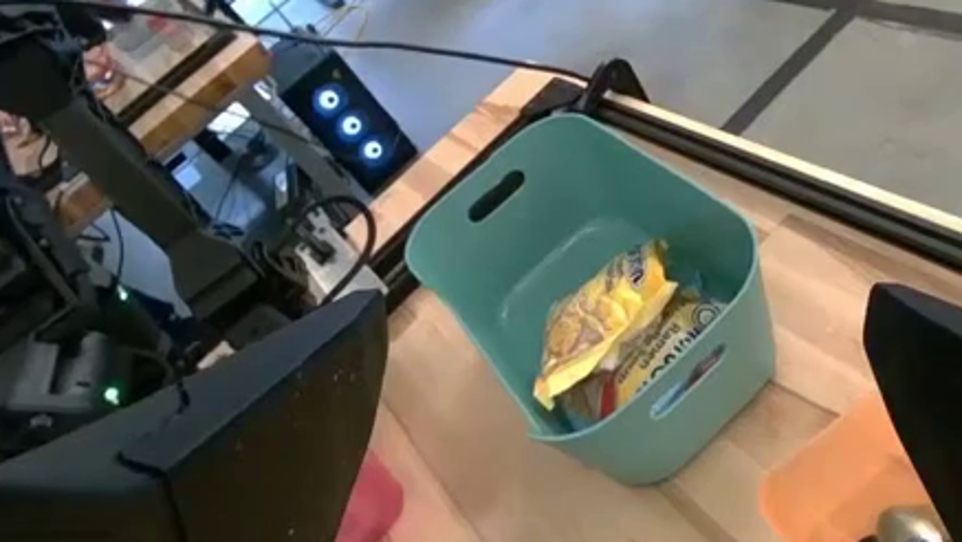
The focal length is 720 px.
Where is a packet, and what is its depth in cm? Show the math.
Pixel: (602, 318)
Opposite edges: (538, 375), (663, 272)
Size in pixels = √((663 - 538)² + (375 - 272)²) = 162 px
Actual size ≈ 11.4 cm
Distance from the camera = focal length × actual size / size in pixels = 720 × 11.4 / 162 = 50.7 cm
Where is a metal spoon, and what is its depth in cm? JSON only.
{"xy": [910, 536], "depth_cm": 38.3}
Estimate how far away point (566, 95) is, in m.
0.80
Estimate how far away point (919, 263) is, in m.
0.50
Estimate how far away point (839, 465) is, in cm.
40.4
